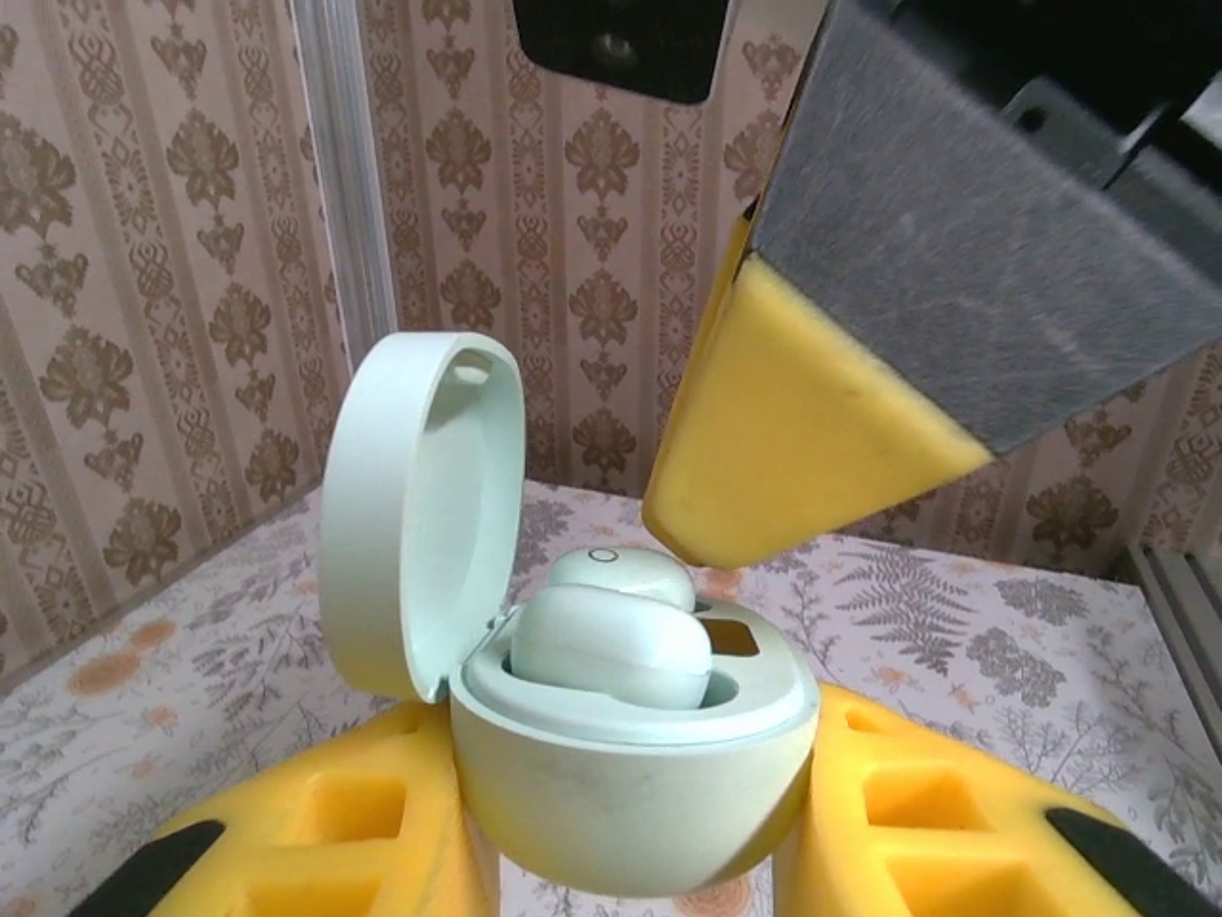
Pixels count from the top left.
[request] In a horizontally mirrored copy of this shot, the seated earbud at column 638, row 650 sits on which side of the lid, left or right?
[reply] left
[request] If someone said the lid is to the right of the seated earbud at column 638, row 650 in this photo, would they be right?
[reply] no
